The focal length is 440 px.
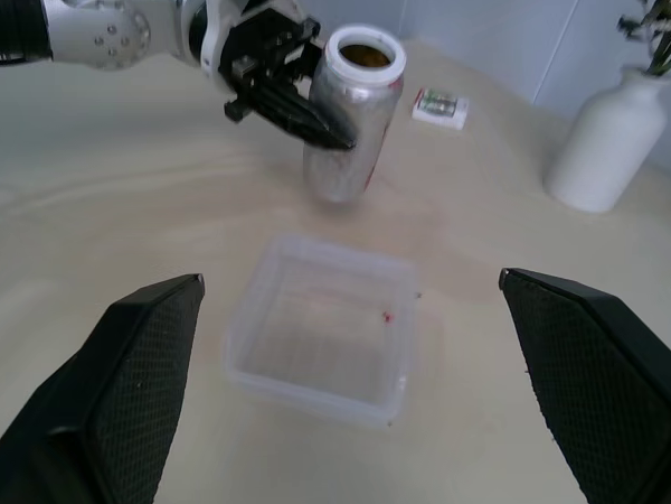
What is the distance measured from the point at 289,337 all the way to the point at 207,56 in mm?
195

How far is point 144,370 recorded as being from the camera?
6.9cm

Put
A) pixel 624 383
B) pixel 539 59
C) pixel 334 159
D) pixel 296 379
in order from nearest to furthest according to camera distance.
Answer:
1. pixel 624 383
2. pixel 296 379
3. pixel 334 159
4. pixel 539 59

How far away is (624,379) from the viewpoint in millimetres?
65

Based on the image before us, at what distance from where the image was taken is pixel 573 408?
0.08 metres

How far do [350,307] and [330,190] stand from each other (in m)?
0.10

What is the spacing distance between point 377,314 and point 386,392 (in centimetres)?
6.4

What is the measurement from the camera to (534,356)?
0.298 feet

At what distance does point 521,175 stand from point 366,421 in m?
0.38

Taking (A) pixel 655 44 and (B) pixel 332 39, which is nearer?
(B) pixel 332 39

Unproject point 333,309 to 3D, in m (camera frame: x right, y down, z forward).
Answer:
(-0.001, 0.041, 0.313)

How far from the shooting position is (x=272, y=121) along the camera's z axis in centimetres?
31.3

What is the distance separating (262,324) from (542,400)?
0.741 feet

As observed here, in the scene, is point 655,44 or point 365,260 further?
point 655,44

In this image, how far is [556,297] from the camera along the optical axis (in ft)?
0.27

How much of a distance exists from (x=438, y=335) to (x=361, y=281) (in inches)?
2.67

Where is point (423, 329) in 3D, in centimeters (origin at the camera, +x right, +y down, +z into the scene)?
(6.1, 5.4, 31.0)

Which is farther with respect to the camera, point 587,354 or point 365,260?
point 365,260

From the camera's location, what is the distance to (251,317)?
0.30 m

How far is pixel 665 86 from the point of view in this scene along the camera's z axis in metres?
0.41

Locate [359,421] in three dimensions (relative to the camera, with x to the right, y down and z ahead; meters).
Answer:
(0.013, 0.095, 0.249)

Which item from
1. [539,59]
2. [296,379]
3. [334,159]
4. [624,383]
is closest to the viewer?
[624,383]

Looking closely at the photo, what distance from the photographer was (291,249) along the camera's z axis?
345mm
